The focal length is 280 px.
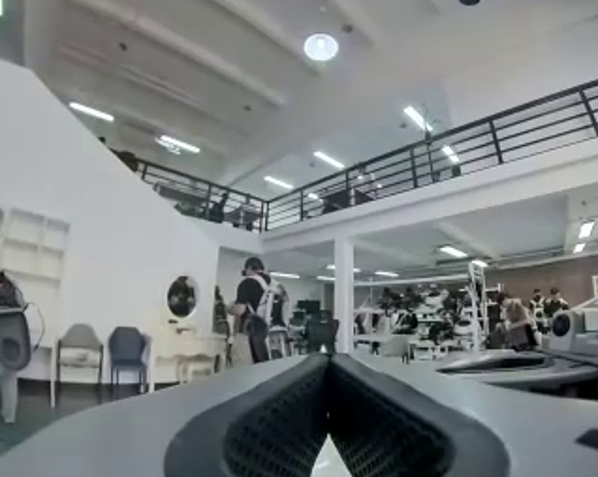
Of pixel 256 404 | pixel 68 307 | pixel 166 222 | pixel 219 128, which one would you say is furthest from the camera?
pixel 219 128

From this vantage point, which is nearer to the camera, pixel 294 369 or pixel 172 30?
pixel 294 369

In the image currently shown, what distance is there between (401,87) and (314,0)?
1766 millimetres

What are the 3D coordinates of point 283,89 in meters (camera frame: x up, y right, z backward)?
(2.614, -0.315, -4.565)

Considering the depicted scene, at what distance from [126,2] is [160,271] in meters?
3.92

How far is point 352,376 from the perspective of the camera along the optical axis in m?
0.09

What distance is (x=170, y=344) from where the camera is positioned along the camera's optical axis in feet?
11.22

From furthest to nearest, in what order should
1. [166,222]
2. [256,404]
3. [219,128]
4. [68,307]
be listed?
[219,128] > [166,222] > [68,307] > [256,404]

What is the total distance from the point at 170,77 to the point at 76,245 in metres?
3.29

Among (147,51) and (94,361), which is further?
(147,51)

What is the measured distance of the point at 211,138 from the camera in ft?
19.11

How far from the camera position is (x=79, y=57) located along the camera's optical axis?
3.73 m

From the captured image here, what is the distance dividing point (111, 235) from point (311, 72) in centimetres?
380.7

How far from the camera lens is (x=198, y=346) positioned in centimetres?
366.9

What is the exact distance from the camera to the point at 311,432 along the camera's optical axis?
93 mm

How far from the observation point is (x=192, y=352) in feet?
11.78

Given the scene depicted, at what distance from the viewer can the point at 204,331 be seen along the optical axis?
3826 mm

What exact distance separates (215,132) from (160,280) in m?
3.48

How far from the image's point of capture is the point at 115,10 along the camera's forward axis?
3040mm

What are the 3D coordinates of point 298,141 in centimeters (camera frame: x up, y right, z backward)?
(173.0, -3.3, -486.9)

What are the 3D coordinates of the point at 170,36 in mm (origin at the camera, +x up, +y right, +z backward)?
(3010, -2024, -3525)

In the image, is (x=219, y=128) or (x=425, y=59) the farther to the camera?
(x=219, y=128)

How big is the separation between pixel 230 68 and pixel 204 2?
1123 mm
